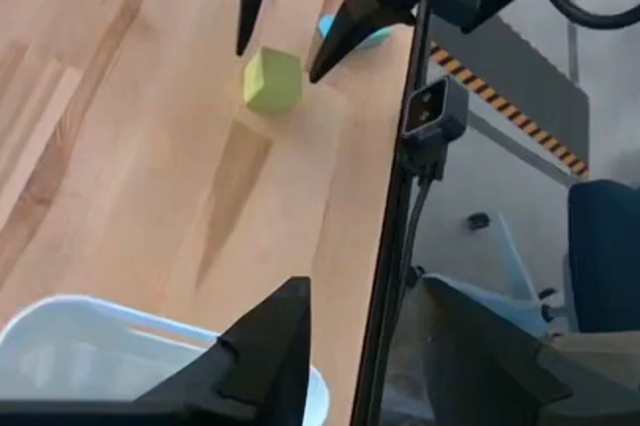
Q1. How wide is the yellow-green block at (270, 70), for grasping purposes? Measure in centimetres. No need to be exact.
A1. I'd put it at 4 centimetres.

